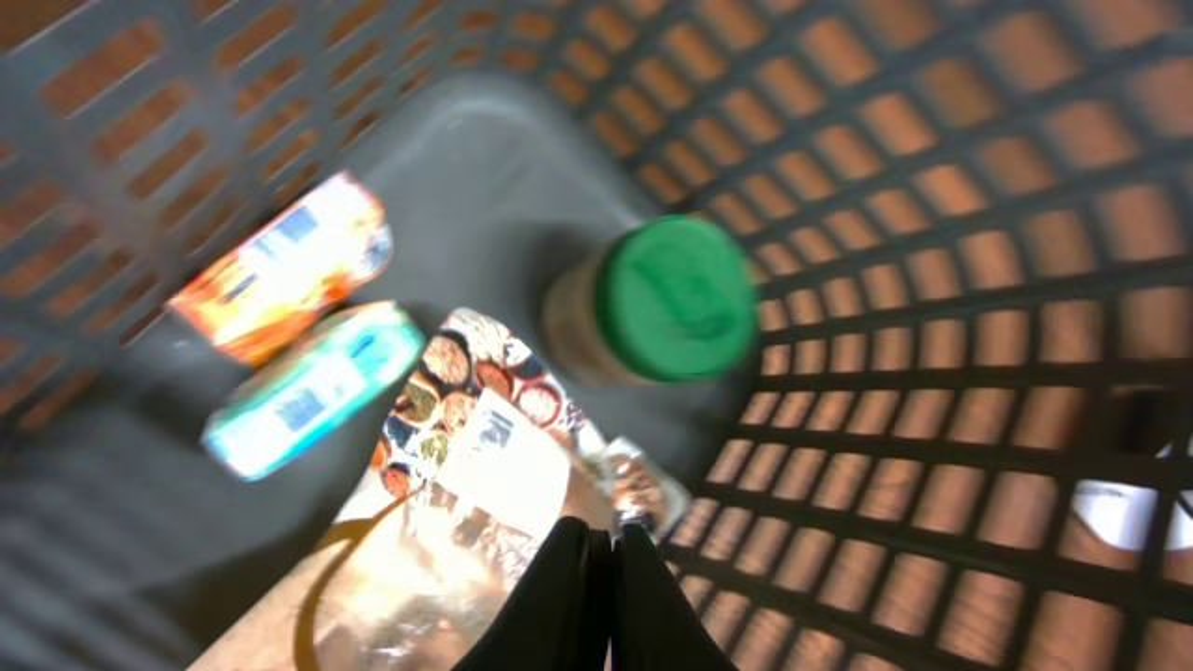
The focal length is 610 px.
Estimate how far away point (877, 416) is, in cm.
25.8
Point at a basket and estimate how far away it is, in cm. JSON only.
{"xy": [929, 148], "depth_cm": 22.0}
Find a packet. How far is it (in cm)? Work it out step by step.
Location: (250, 304)
Edge pixels: (206, 338), (379, 205)
Span in pixels = sqrt((379 - 206)**2 + (338 - 205)**2) = 218 px
Physical span ~ 7.4 cm
Distance from the camera = focal length * physical span / span in pixels = 610 * 7.4 / 218 = 20.7 cm
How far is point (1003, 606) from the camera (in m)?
0.172
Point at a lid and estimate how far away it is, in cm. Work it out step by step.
Location: (677, 319)
Edge pixels: (668, 216), (681, 378)
Span in pixels = sqrt((681 - 668)**2 + (378 - 216)**2) = 163 px
Physical span ~ 6.4 cm
Distance from the camera = focal length * physical span / span in pixels = 610 * 6.4 / 163 = 24.0 cm
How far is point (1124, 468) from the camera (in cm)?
17.3
